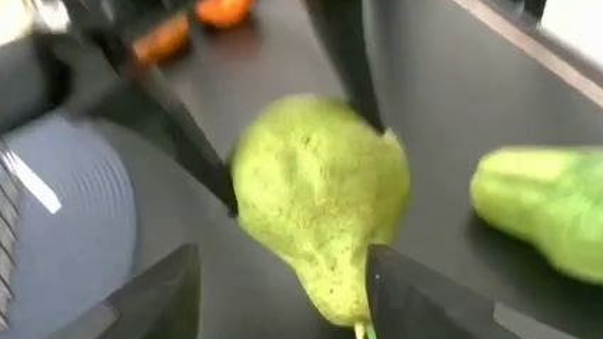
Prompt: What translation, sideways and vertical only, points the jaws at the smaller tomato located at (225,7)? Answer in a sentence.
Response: Slide 0.030 meters to the left and 0.061 meters up.

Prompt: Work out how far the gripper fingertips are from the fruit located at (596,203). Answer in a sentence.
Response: I estimate 0.175 meters.

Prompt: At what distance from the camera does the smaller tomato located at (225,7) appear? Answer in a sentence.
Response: That's 0.472 meters.

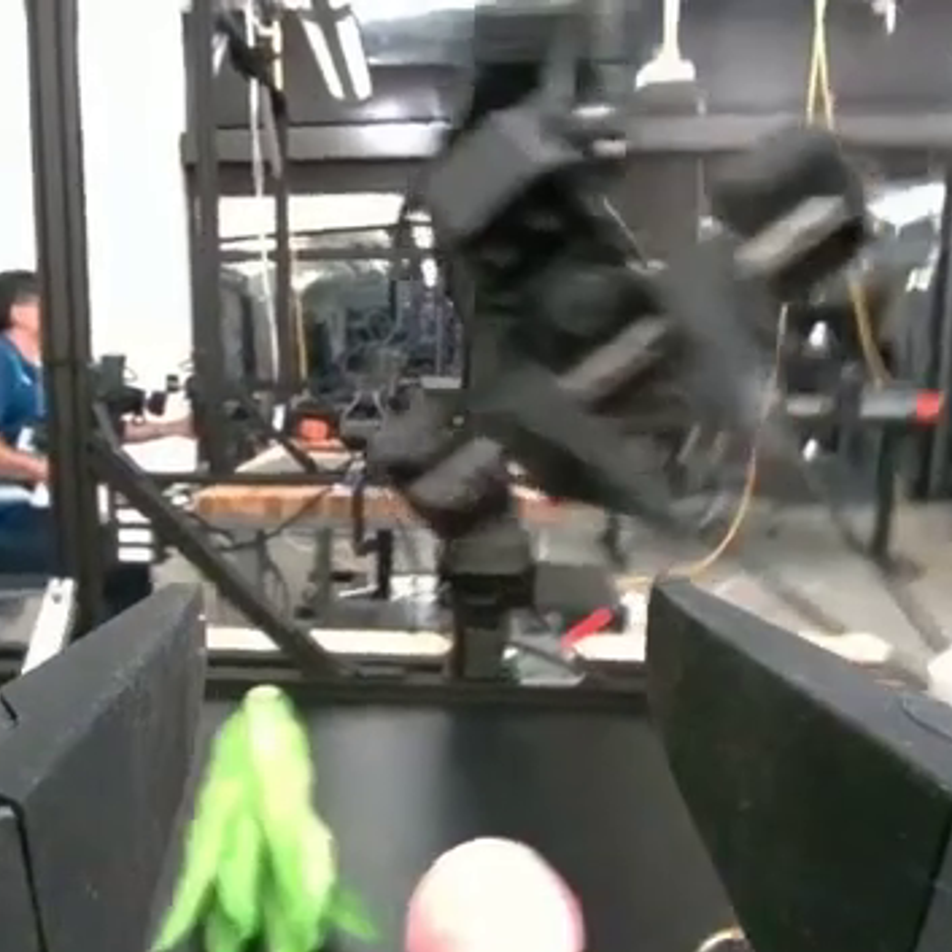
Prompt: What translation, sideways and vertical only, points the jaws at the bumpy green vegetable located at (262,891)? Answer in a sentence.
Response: Slide 0.063 meters to the left and 0.314 meters down.

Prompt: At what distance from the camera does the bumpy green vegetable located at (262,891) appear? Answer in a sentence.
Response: That's 0.464 meters.

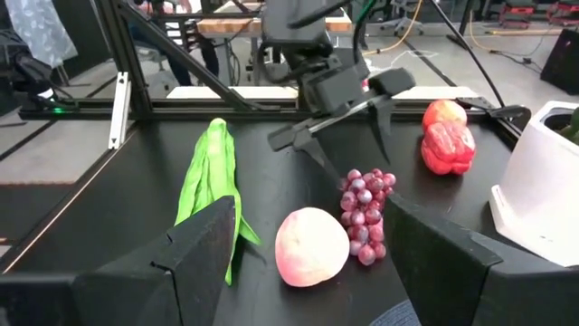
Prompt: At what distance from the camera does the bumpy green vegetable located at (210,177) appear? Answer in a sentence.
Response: That's 0.392 meters.

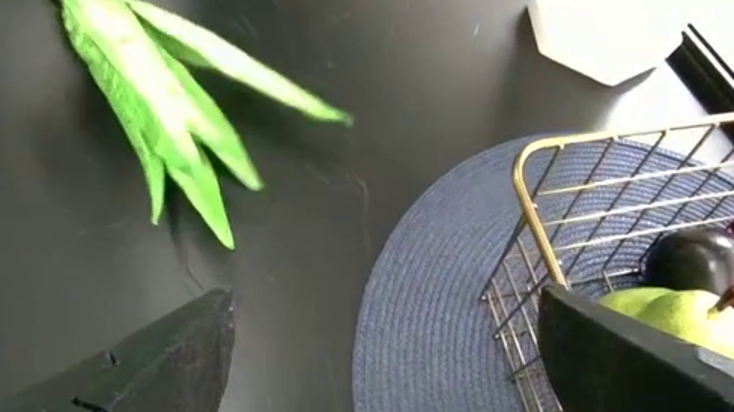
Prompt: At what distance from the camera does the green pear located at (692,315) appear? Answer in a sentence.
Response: That's 0.211 meters.

